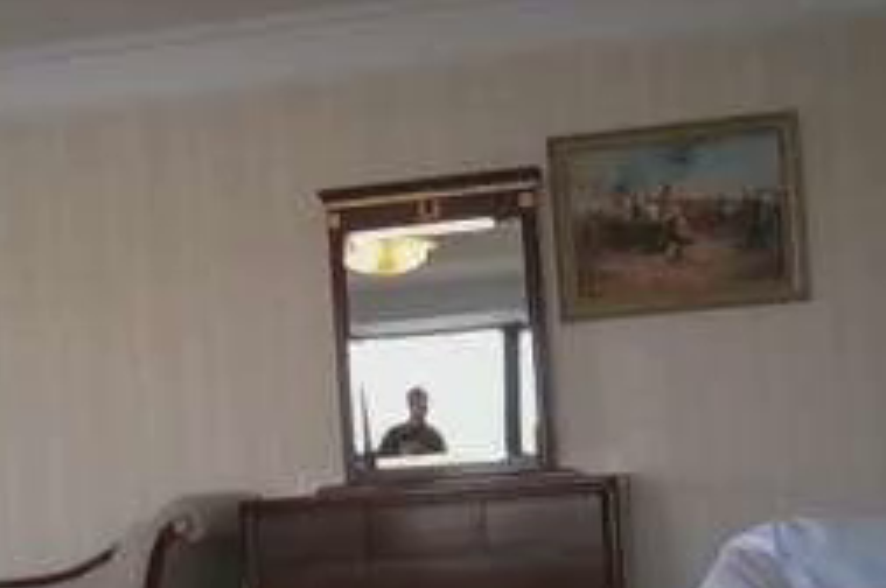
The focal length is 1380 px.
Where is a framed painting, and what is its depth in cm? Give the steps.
Location: (677, 218)
Edges: (553, 226), (801, 205)
Size in the image = √((801 - 553)² + (226 - 205)²) = 249 px
Real size ≈ 77.6 cm
Distance from the camera = focal length × real size / size in the image = 1380 × 77.6 / 249 = 430.1 cm
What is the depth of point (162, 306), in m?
4.66
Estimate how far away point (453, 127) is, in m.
4.48
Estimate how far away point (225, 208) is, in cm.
461.5
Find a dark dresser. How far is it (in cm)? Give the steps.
Location: (488, 551)
Edges: (248, 562), (622, 547)
Size in the image = √((622 - 248)² + (562 - 547)²) = 374 px
Real size ≈ 111.7 cm
Distance from the camera = focal length × real size / size in the image = 1380 × 111.7 / 374 = 412.2 cm
